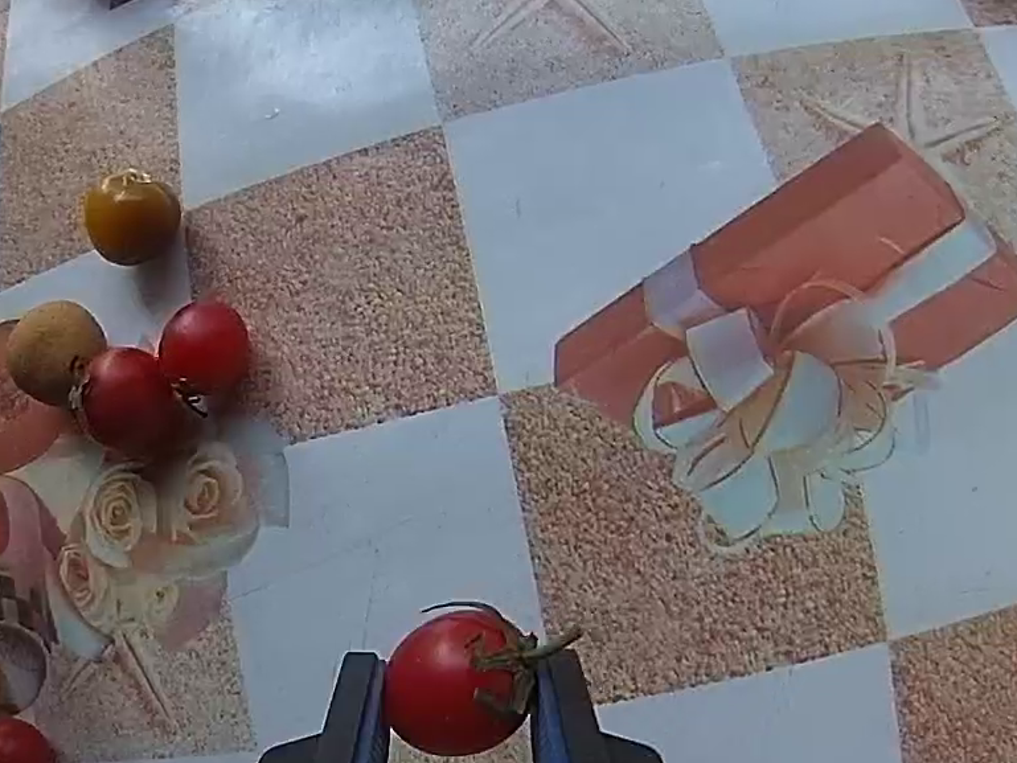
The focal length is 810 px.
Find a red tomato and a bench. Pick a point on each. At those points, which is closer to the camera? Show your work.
Red tomato: pixel (456, 680), depth ≈ 10.6 cm
Bench: pixel (344, 49), depth ≈ 17.6 cm
Compare the depths: 10.6 < 17.6
Closer to the camera: red tomato
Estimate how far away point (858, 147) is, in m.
0.146
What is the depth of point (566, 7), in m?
0.164
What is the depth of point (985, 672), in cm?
13.2
